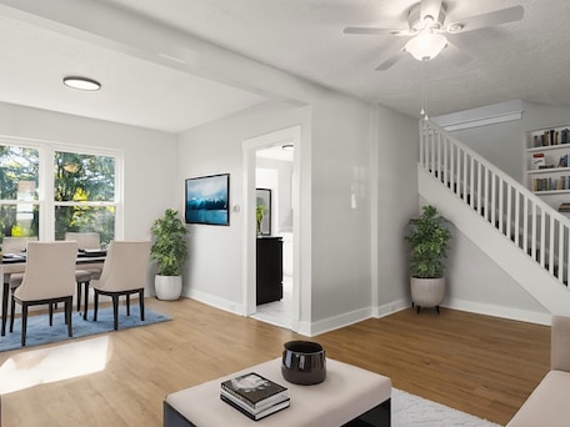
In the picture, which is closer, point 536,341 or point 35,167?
point 536,341

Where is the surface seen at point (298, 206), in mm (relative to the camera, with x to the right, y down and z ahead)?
(148, -75, 4162)

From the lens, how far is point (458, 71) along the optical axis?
3552 mm

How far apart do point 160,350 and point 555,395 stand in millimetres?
3043

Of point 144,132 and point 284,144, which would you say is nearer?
point 284,144

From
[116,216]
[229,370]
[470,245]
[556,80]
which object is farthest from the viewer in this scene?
[116,216]

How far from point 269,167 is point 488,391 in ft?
19.9

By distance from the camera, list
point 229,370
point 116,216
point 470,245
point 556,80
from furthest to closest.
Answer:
point 116,216
point 470,245
point 556,80
point 229,370

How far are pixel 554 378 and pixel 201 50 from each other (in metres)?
3.05

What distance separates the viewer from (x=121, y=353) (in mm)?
3546

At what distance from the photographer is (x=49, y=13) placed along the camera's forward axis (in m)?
2.32

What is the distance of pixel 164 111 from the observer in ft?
16.5

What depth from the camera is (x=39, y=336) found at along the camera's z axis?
4.07 metres

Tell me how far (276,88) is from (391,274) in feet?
8.91

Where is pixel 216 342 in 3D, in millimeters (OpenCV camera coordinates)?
(-641, 1234, 3807)

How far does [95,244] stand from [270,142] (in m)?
2.91

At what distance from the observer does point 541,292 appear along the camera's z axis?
4.19 meters

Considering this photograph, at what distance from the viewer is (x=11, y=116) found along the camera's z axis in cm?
497

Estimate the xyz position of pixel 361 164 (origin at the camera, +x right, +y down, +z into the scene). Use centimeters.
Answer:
(92, -59, 458)

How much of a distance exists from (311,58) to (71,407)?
3071mm

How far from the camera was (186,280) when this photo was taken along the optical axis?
235 inches

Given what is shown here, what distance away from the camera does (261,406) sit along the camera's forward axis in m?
1.58

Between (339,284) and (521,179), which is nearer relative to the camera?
(339,284)
